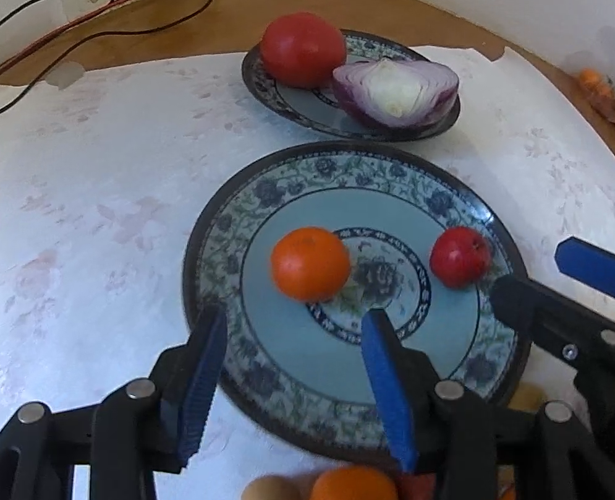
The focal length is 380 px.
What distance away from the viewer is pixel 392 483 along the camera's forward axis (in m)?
0.118

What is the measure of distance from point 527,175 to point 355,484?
0.252 m

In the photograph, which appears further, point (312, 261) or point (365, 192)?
point (365, 192)

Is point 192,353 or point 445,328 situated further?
point 445,328

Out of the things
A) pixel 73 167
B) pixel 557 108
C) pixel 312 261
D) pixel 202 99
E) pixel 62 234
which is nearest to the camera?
pixel 312 261

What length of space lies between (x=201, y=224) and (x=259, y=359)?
69 millimetres

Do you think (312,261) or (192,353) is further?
(312,261)

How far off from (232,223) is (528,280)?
5.48 inches

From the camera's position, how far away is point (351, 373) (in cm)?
16.0

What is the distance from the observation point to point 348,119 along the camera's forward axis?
25.9cm

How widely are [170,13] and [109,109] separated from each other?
0.215 metres

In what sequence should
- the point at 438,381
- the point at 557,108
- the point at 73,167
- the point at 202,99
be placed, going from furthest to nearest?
the point at 557,108, the point at 202,99, the point at 73,167, the point at 438,381

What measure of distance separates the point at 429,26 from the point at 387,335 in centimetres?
47.4

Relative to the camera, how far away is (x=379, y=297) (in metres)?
0.184

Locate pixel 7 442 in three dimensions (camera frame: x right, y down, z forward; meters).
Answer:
(-0.060, 0.041, 0.052)

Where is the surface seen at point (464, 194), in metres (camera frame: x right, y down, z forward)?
(0.095, -0.032, 0.213)

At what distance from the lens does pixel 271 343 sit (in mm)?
164

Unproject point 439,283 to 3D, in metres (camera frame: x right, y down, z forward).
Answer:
(0.069, 0.018, 0.191)

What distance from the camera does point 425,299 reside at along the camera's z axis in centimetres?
18.5

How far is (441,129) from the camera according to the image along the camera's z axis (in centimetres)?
24.4

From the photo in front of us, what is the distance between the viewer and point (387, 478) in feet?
0.391

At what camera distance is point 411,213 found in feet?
0.707

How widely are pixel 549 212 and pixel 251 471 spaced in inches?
9.94
